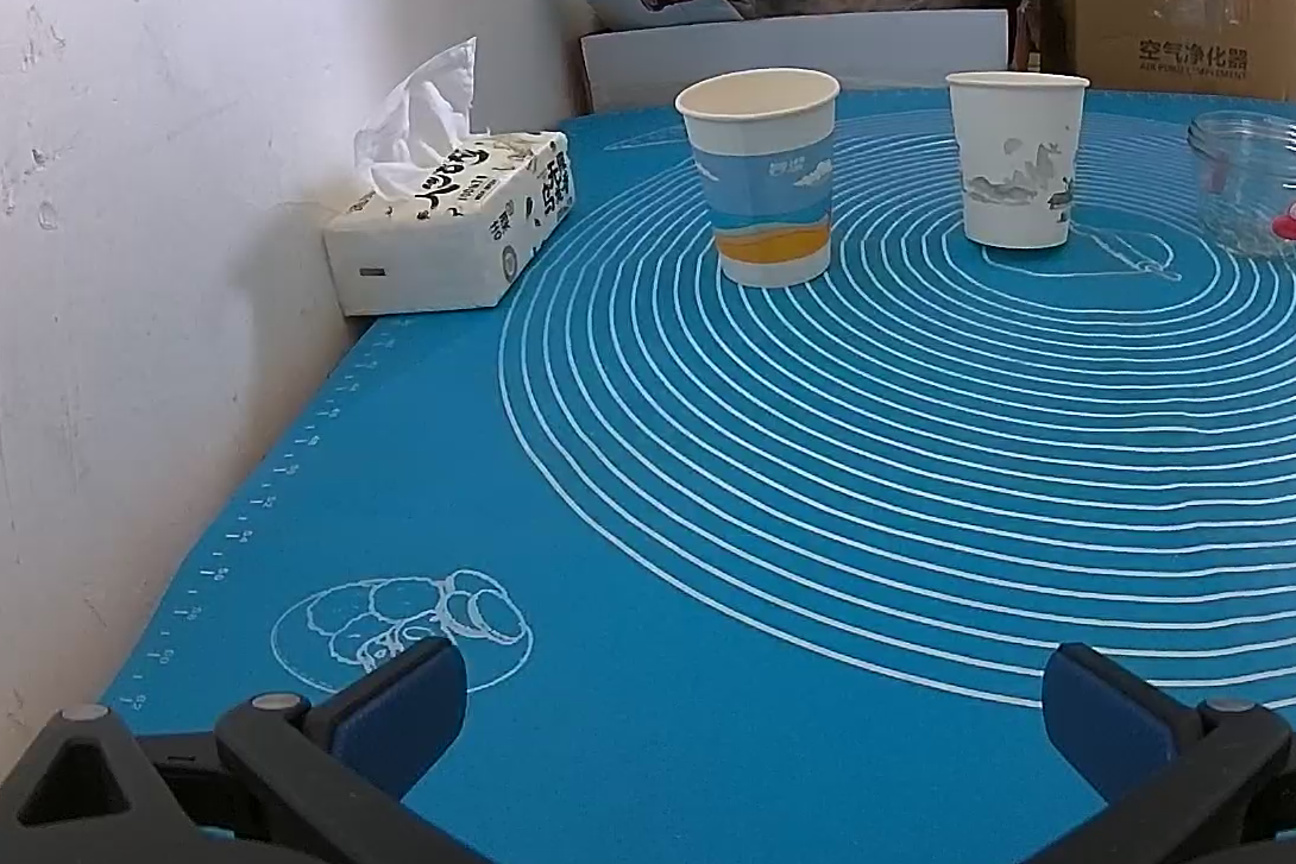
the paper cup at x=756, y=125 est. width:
5.5cm.
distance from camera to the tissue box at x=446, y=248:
38.1cm.
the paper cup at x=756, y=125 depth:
33.4cm.
